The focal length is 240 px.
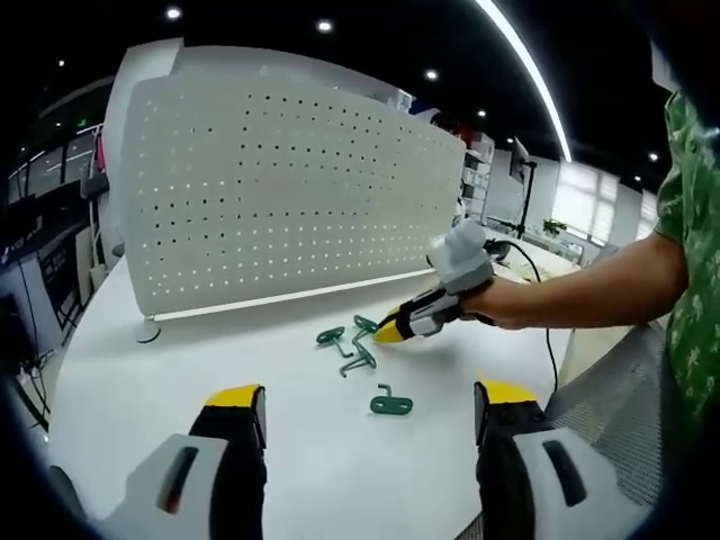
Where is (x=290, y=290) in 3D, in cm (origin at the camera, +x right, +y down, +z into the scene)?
(-13.4, 2.7, 40.9)

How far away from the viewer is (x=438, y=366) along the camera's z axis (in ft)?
0.987

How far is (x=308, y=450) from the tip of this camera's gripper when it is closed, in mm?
128

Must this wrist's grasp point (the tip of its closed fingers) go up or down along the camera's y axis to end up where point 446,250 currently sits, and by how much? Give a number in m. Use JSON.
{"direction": "up", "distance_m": 0.079}

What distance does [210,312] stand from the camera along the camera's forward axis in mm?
328

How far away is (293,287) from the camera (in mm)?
409

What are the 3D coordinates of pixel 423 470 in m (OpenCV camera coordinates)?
(0.053, 0.180, 0.159)

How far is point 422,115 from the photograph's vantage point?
3319 millimetres

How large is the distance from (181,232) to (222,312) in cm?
14.6

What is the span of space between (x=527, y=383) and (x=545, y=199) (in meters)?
5.795

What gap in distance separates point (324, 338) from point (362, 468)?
0.183 m

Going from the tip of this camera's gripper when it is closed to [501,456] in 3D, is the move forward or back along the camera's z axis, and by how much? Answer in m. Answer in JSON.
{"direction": "back", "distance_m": 0.076}

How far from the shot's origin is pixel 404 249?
1.768 feet

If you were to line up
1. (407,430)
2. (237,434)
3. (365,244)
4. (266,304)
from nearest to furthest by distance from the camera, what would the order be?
(237,434) → (407,430) → (266,304) → (365,244)

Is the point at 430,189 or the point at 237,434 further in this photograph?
the point at 430,189

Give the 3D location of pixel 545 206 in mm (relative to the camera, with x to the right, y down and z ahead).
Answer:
(4098, -1579, 4144)

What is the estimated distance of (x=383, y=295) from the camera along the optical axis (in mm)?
478

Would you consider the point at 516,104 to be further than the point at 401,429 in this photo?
Yes

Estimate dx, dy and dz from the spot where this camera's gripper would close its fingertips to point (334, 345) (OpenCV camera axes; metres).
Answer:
(-0.041, 0.047, 0.193)

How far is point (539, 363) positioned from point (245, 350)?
458 mm

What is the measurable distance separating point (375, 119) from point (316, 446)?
0.477 metres

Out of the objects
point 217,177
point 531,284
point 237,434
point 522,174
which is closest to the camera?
point 237,434

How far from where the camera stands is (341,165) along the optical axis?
1.203 ft

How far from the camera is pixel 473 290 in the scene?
10.26 inches

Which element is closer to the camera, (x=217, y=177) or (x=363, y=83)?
(x=217, y=177)

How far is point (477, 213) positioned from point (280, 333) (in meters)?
4.937

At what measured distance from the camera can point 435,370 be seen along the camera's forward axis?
0.960 ft
